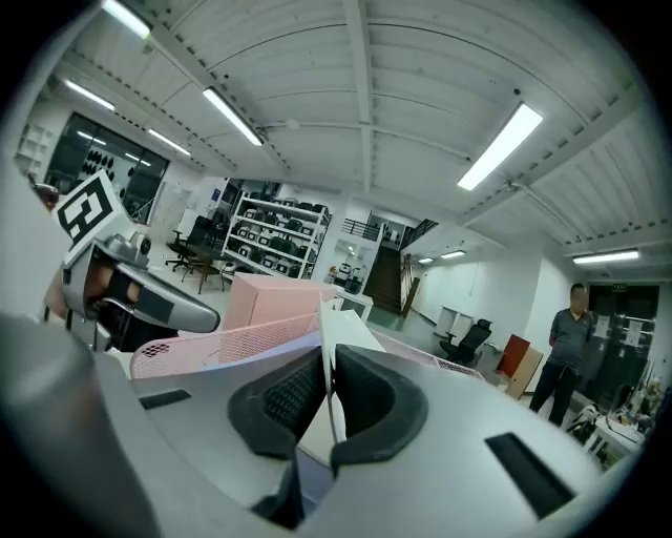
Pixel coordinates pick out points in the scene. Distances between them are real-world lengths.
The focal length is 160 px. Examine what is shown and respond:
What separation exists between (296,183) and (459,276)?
4.88 m

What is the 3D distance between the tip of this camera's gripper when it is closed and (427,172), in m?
2.75

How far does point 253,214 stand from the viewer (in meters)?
3.24

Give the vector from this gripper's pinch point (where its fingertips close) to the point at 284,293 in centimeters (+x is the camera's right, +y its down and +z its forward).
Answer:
(-6.4, -1.5, 11.1)

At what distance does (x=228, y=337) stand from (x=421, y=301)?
6.03 meters

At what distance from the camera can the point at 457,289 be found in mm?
3656

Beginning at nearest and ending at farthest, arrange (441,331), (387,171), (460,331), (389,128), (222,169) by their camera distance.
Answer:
(389,128) < (387,171) < (460,331) < (441,331) < (222,169)

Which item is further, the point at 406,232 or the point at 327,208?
the point at 406,232

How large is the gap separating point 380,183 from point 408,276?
294.8cm

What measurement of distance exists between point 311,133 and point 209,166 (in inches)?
163.84

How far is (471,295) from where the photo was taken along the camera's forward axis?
3052mm

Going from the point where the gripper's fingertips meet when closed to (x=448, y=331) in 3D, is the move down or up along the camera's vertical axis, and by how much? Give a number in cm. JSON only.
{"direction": "down", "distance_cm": 151.2}

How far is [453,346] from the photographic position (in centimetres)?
227.5

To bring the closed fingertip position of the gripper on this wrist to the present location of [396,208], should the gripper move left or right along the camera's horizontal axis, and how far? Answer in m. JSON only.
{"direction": "right", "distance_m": 1.227}

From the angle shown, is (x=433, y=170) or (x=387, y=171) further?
(x=387, y=171)

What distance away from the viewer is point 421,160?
5.843 ft

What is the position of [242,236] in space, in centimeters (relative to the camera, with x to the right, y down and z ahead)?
(-205.3, -66.0, 321.4)

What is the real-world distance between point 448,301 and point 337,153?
4529 millimetres

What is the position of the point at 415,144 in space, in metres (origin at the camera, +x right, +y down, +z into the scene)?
(1.012, -1.528, 1.567)

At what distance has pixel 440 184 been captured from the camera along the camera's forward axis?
207.4 cm

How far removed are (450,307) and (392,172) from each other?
12.169 ft

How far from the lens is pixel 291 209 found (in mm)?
2845

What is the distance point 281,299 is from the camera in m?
0.22

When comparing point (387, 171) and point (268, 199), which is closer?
point (387, 171)

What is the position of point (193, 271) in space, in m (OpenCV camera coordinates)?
(-3.200, 0.115, 2.916)

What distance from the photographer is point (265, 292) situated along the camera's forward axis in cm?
18.7

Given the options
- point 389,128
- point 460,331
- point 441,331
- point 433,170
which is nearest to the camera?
point 389,128
